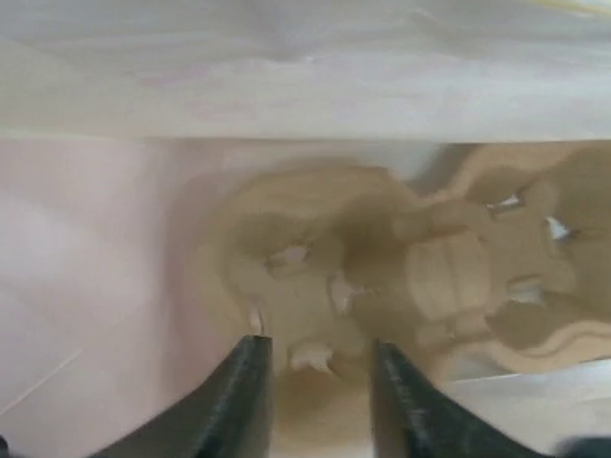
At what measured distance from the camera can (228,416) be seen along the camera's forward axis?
0.303ft

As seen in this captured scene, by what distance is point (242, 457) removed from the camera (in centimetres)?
8.9

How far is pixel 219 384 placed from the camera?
0.109 metres

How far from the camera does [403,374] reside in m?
0.111
